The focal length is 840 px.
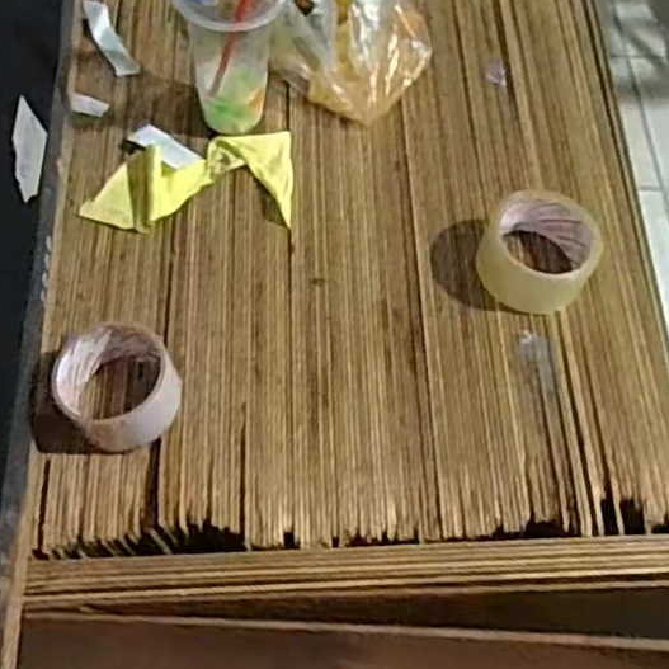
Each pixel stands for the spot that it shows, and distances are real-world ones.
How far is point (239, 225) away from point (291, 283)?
7.5cm

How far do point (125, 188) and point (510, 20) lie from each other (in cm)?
44.5

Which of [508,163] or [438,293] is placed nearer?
[438,293]

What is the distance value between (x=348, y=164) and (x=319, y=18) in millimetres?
130

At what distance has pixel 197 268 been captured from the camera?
0.712m

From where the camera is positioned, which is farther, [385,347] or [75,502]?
[385,347]

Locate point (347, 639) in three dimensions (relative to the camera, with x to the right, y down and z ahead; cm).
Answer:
(1.1, 26.9, 75.4)

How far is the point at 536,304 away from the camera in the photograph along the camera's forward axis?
71.4cm

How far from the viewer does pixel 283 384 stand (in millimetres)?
666

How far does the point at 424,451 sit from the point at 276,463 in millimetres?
114

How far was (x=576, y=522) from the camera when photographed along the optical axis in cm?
63.4

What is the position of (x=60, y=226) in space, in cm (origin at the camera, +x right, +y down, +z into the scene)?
(-23.6, -9.3, 71.6)

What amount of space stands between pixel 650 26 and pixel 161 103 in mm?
1619

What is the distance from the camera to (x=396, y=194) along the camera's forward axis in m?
0.763

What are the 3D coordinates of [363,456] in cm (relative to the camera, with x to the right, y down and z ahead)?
(2.2, 9.3, 64.5)

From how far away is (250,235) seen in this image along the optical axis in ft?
2.400

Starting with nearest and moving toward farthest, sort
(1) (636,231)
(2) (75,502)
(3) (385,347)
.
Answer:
(2) (75,502), (3) (385,347), (1) (636,231)

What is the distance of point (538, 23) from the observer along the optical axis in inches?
34.84

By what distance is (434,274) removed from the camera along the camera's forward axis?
72.6 centimetres

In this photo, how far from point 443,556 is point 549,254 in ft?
0.928

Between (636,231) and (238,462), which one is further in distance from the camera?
(636,231)

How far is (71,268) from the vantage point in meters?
0.699

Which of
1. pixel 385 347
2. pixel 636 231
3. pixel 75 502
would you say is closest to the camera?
pixel 75 502
